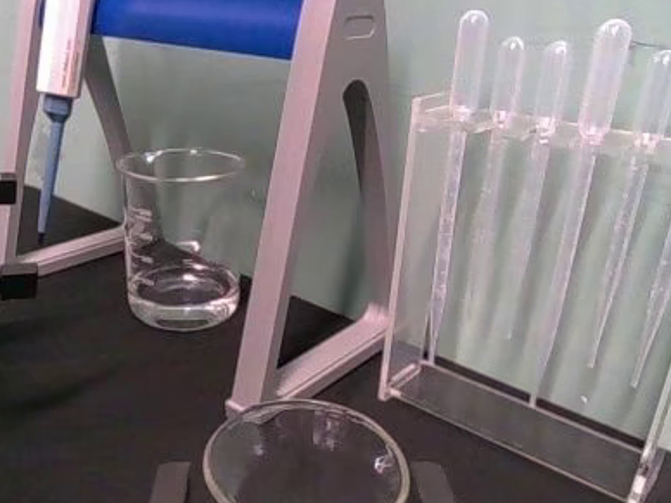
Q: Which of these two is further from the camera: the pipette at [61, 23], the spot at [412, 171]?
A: The pipette at [61, 23].
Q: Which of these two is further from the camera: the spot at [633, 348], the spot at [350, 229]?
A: The spot at [350, 229].
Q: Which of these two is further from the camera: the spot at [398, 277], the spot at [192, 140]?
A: The spot at [192, 140].
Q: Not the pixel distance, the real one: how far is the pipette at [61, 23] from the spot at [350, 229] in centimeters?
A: Approximately 24.9 centimetres.
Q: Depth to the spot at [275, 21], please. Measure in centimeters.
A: Approximately 37.6 centimetres.
